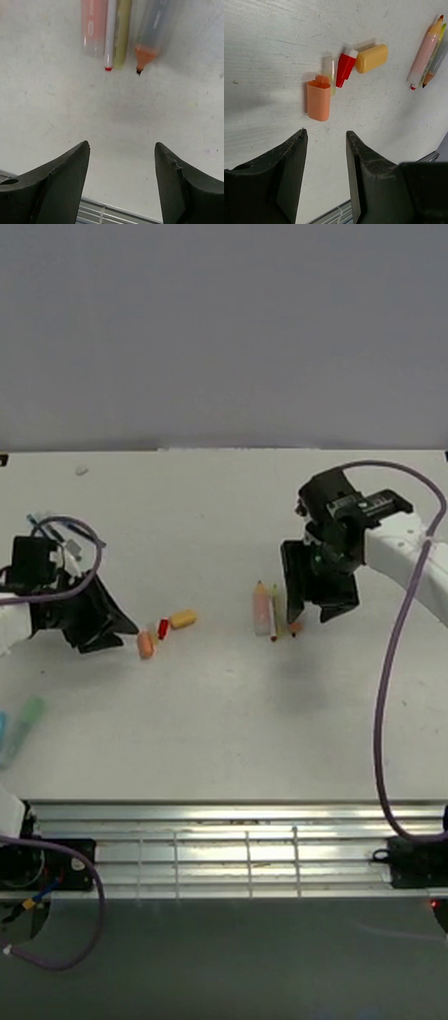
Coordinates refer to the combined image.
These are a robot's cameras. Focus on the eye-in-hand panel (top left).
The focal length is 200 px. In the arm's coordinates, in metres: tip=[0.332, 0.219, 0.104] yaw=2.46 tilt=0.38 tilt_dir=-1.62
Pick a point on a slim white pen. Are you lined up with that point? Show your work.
Slim white pen: at (111, 35)
Spot straight below the gripper: (143, 94)
Gap right in the image ~ -0.031 m
Gap up in the image ~ 0.062 m
Image right, in the arm's axes = (cos(yaw), sin(yaw)) = (cos(2.46), sin(2.46)) = (-0.777, 0.630)
Image up, in the arm's axes = (-sin(yaw), cos(yaw)) = (-0.630, -0.777)
Move = gap right * image right + gap up * image up = -0.031 * (-0.777, 0.630) + 0.062 * (-0.630, -0.777) = (-0.015, -0.068) m
New position = tip + move = (0.332, 0.219) + (-0.015, -0.068) = (0.317, 0.151) m
Distance to move = sqrt((-0.015)**2 + (-0.068)**2) = 0.070 m
Lined up (within 0.02 m)? 0.070 >= 0.02, so no
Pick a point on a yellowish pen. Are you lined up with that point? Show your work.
Yellowish pen: at (123, 30)
Spot straight below the gripper: (143, 94)
Gap right in the image ~ -0.020 m
Gap up in the image ~ 0.067 m
Image right, in the arm's axes = (cos(yaw), sin(yaw)) = (cos(2.46), sin(2.46)) = (-0.777, 0.630)
Image up, in the arm's axes = (-sin(yaw), cos(yaw)) = (-0.630, -0.777)
Move = gap right * image right + gap up * image up = -0.020 * (-0.777, 0.630) + 0.067 * (-0.630, -0.777) = (-0.027, -0.065) m
New position = tip + move = (0.332, 0.219) + (-0.027, -0.065) = (0.305, 0.154) m
Distance to move = sqrt((-0.027)**2 + (-0.065)**2) = 0.070 m
Lined up (within 0.02 m)? 0.070 >= 0.02, so no
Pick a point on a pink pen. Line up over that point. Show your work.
Pink pen: at (93, 25)
Spot straight below the gripper: (143, 94)
Gap right in the image ~ -0.045 m
Gap up in the image ~ 0.072 m
Image right, in the arm's axes = (cos(yaw), sin(yaw)) = (cos(2.46), sin(2.46)) = (-0.777, 0.630)
Image up, in the arm's axes = (-sin(yaw), cos(yaw)) = (-0.630, -0.777)
Move = gap right * image right + gap up * image up = -0.045 * (-0.777, 0.630) + 0.072 * (-0.630, -0.777) = (-0.010, -0.084) m
New position = tip + move = (0.332, 0.219) + (-0.010, -0.084) = (0.322, 0.135) m
Distance to move = sqrt((-0.010)**2 + (-0.084)**2) = 0.085 m
Lined up to begin with (within 0.02 m)? 0.085 >= 0.02, so no
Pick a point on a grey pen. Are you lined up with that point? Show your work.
Grey pen: at (154, 25)
Spot straight below the gripper: (143, 94)
Gap right in the image ~ 0.010 m
Gap up in the image ~ 0.074 m
Image right, in the arm's axes = (cos(yaw), sin(yaw)) = (cos(2.46), sin(2.46)) = (-0.777, 0.630)
Image up, in the arm's axes = (-sin(yaw), cos(yaw)) = (-0.630, -0.777)
Move = gap right * image right + gap up * image up = 0.010 * (-0.777, 0.630) + 0.074 * (-0.630, -0.777) = (-0.054, -0.051) m
New position = tip + move = (0.332, 0.219) + (-0.054, -0.051) = (0.278, 0.168) m
Distance to move = sqrt((-0.054)**2 + (-0.051)**2) = 0.074 m
Lined up (within 0.02 m)? 0.074 >= 0.02, so no
